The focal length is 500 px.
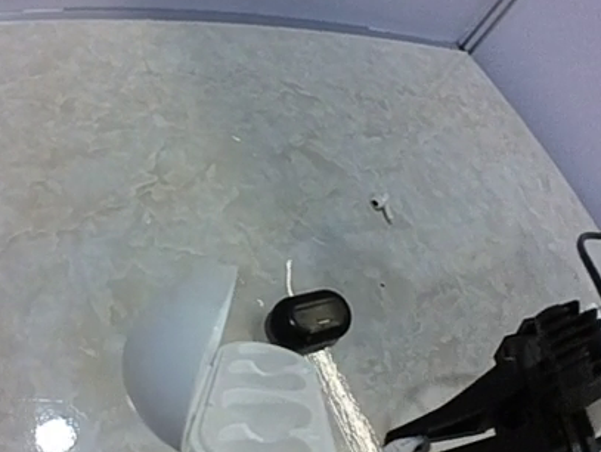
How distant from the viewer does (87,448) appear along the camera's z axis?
250 mm

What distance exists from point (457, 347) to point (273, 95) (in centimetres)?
31.0

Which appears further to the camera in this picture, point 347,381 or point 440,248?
point 440,248

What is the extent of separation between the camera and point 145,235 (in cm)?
34.9

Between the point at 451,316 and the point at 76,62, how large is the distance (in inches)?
16.50

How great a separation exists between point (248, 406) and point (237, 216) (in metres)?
0.327

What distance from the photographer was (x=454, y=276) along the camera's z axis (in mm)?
494

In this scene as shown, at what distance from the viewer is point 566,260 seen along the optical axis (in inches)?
25.28

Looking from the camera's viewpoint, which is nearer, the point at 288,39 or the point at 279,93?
the point at 279,93

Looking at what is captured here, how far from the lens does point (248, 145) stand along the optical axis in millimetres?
452

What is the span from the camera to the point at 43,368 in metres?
0.262

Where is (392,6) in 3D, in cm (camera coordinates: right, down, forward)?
(15.2, -34.8, 74.6)

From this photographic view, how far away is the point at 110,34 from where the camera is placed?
17.65 inches

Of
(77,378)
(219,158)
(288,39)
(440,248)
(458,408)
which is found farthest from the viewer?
(288,39)

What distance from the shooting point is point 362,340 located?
1.287 feet

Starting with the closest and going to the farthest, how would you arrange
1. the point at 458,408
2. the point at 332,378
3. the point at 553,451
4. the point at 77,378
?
the point at 553,451, the point at 458,408, the point at 77,378, the point at 332,378

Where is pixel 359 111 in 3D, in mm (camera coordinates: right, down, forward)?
(70, -133, 576)

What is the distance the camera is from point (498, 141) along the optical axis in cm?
73.6

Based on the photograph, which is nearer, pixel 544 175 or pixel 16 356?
pixel 16 356

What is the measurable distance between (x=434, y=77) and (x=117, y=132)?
0.531 meters

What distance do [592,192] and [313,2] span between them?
1.974ft

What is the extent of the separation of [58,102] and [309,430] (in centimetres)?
38.3

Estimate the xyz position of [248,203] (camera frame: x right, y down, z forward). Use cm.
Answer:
(-4.3, -1.9, 41.4)
